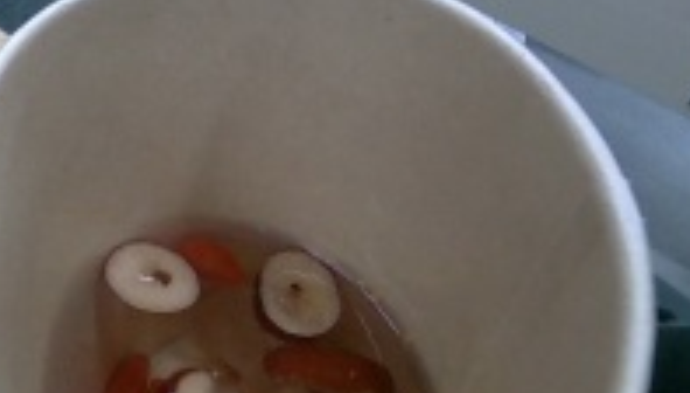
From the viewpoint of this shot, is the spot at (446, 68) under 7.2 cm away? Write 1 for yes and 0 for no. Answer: 0
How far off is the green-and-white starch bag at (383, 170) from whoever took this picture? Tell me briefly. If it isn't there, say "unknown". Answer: unknown
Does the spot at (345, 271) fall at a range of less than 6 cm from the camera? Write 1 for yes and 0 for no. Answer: 0
